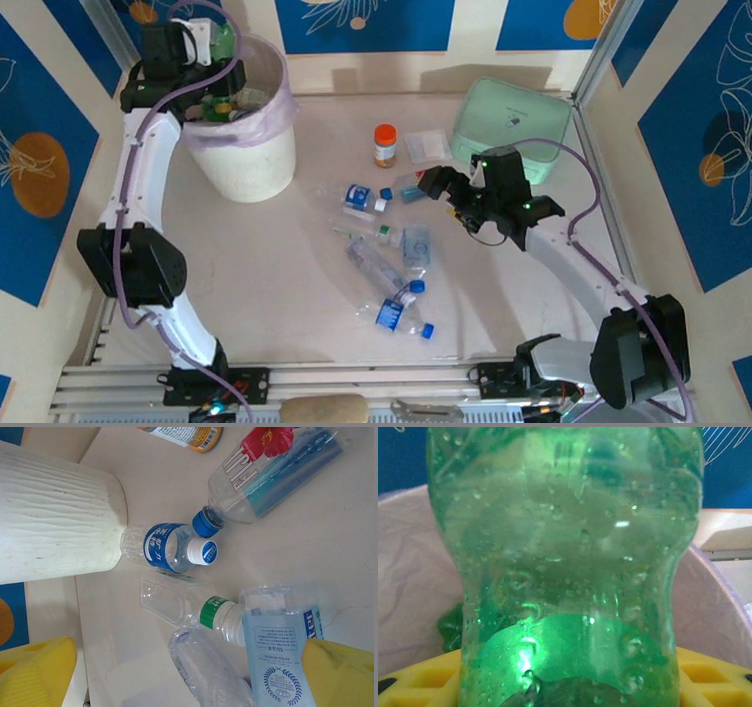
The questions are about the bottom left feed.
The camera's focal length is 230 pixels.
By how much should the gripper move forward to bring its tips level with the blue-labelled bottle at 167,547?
Roughly 17.9 cm.
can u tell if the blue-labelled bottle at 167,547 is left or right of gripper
Left.
